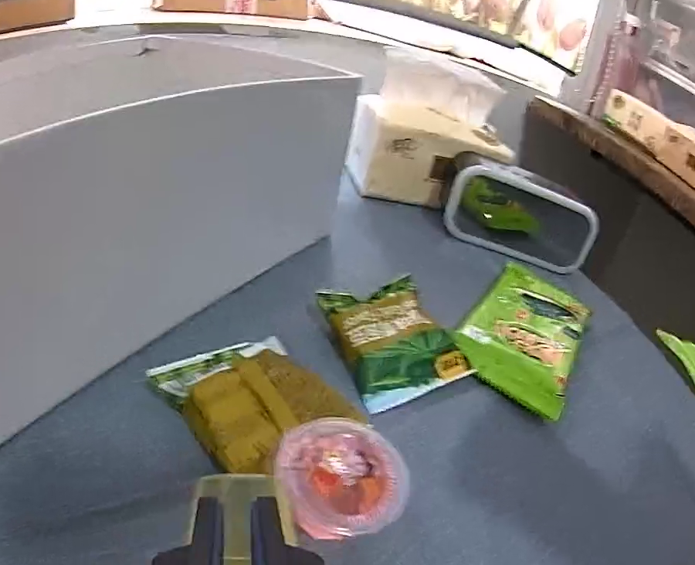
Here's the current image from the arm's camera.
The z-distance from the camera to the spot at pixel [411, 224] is 40.2 cm.
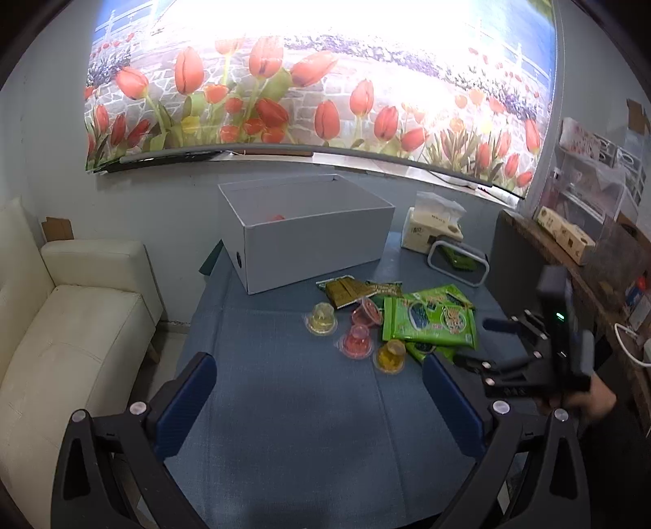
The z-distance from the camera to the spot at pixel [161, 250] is 72.2 cm.
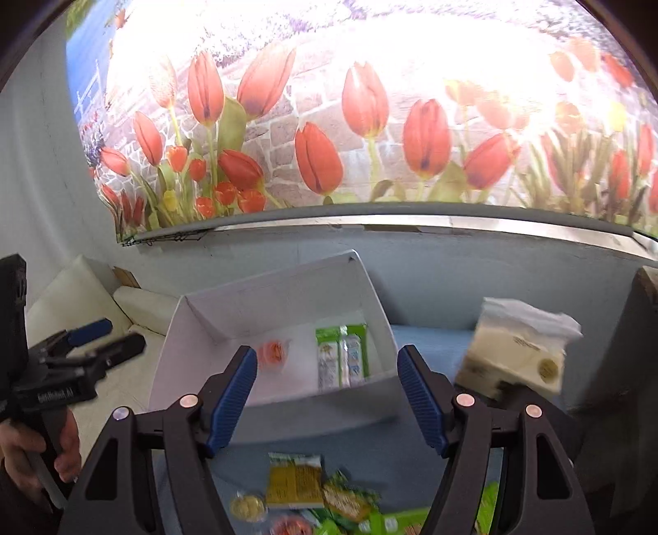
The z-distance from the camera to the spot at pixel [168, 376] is 27.0 cm.
